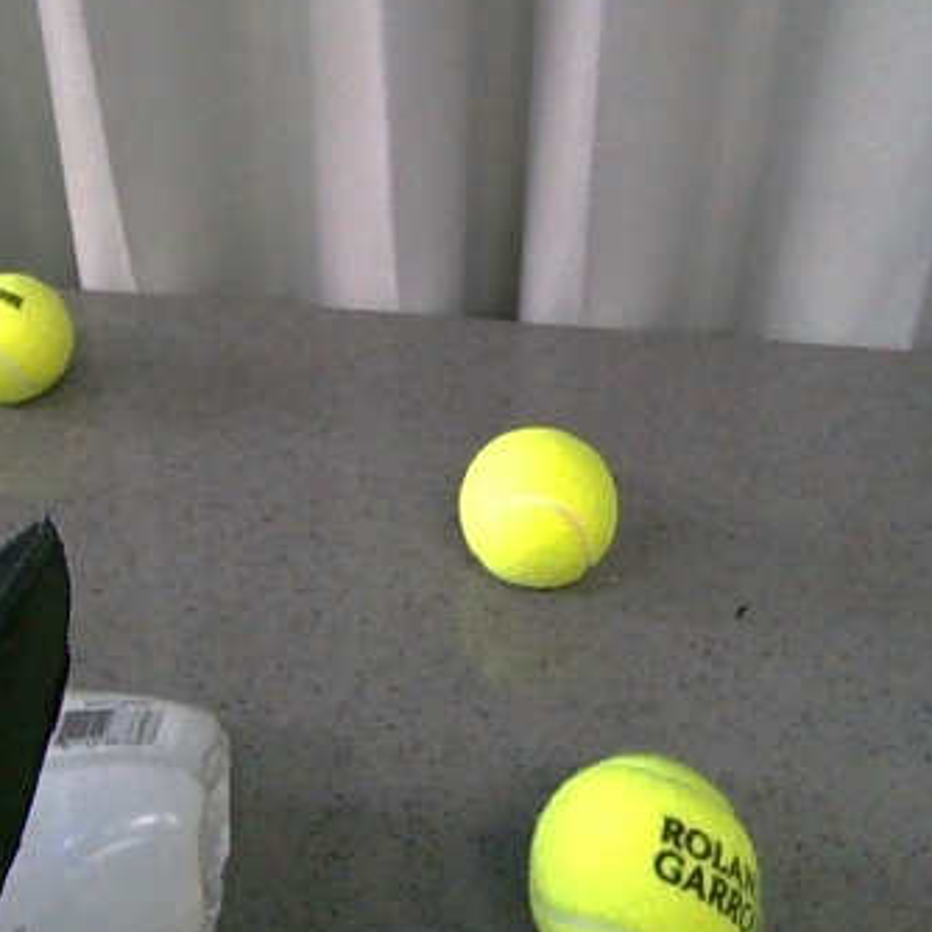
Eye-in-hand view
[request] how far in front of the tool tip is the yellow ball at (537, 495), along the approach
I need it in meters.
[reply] 0.276
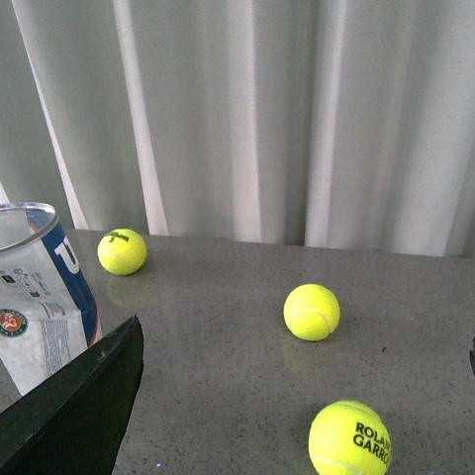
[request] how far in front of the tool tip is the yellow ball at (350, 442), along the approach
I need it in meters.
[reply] 0.108
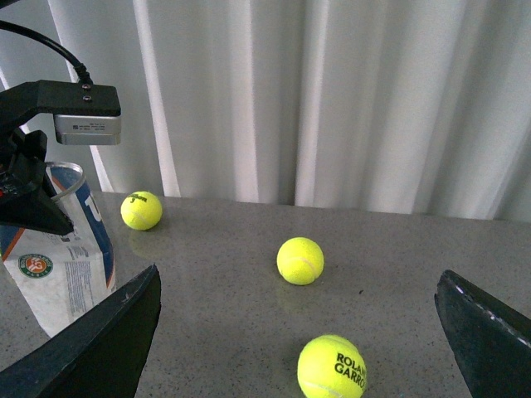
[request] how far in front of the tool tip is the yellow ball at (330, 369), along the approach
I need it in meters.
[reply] 0.109
